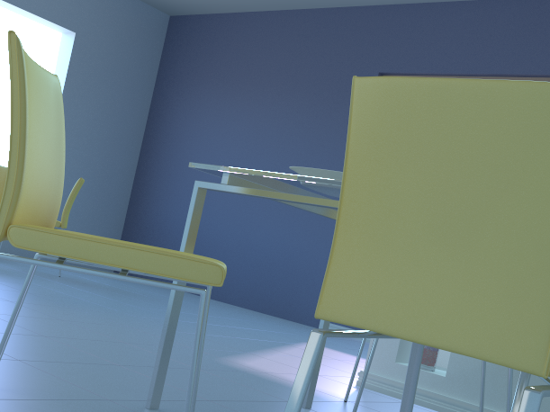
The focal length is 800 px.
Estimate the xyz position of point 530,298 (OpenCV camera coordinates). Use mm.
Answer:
(332, 120, 1040)

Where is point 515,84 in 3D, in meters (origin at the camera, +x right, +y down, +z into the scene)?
(0.31, -0.16, 1.04)

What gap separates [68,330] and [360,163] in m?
1.97

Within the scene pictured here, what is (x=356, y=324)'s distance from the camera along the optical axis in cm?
117

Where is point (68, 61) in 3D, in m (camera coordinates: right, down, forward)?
(-1.77, -1.24, 6.90)

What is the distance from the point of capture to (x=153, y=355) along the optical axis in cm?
273

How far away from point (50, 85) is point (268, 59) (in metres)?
5.24

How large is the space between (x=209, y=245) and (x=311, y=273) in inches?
44.3

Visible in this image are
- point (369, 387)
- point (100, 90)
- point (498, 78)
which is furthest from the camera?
point (100, 90)

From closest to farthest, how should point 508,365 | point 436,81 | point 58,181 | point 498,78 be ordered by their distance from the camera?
point 508,365
point 436,81
point 58,181
point 498,78

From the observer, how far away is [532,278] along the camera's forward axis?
1.04m

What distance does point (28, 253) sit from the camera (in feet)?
22.3

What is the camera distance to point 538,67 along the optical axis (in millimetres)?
5310

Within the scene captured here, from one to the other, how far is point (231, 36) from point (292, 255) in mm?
2139

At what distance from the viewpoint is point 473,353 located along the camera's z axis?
1055 mm

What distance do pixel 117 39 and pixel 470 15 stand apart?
126 inches

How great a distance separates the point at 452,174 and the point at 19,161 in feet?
2.46

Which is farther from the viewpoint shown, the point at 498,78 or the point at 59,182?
the point at 498,78

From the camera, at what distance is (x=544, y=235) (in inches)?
40.9

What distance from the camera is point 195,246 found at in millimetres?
6918

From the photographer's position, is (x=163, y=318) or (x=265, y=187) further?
(x=163, y=318)

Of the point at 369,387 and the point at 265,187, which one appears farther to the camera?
the point at 369,387

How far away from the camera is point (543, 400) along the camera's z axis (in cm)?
270
